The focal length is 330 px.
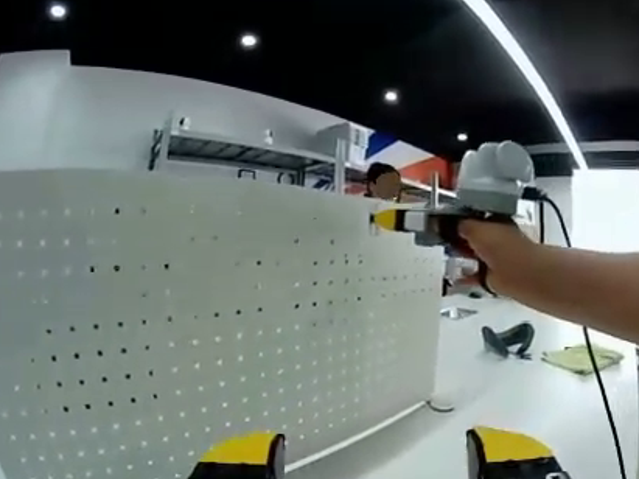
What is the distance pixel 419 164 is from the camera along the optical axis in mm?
4625

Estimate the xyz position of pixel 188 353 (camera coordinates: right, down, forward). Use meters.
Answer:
(-0.137, 0.111, 0.304)

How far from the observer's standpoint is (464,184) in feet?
1.002

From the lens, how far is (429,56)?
8.887 ft

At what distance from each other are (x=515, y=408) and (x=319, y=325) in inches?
17.12

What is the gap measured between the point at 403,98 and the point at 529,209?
2.249m

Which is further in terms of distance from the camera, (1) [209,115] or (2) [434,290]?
(1) [209,115]

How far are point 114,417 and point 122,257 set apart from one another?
15.8 centimetres

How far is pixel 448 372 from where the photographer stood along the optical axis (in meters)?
0.719

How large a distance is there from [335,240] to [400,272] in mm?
144

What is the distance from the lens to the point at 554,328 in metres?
1.057

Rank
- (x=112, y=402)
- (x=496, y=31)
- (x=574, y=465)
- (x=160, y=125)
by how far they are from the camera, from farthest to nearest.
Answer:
(x=160, y=125), (x=496, y=31), (x=574, y=465), (x=112, y=402)

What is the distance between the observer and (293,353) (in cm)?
38.2

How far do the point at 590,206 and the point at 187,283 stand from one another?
5.846 m

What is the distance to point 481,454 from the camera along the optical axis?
0.073 metres

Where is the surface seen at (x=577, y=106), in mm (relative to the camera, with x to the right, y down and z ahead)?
(3039, -1792, 2882)

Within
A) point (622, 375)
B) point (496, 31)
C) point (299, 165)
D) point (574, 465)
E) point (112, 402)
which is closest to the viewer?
point (112, 402)

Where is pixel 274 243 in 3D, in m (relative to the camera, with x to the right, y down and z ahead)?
(-0.051, 0.004, 0.370)

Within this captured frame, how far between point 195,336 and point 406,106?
4.055 m

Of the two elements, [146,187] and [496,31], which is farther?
[496,31]

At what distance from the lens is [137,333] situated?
274 mm

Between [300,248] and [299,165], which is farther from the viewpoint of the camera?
[299,165]

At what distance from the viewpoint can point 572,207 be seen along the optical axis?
424.0 cm
